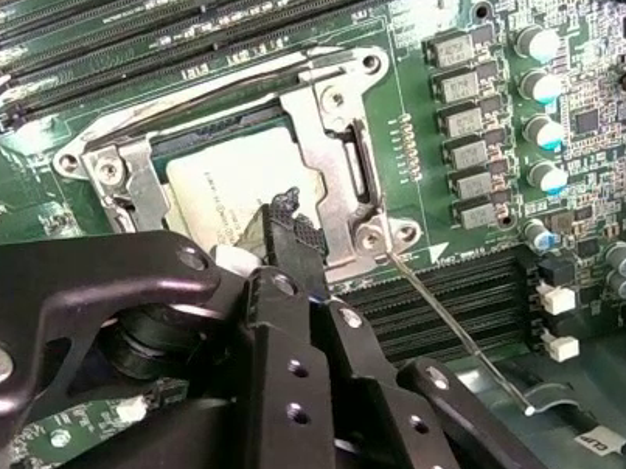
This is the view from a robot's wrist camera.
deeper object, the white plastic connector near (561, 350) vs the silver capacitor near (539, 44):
the white plastic connector
